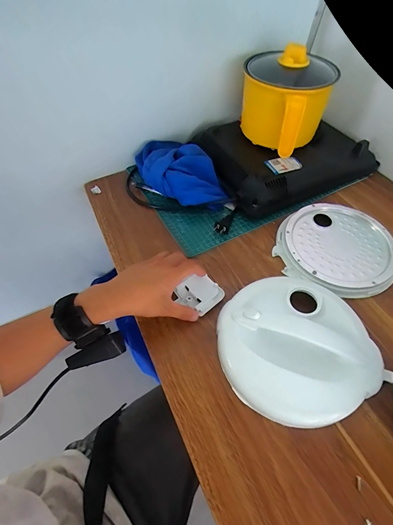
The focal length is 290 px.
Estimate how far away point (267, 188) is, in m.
0.605
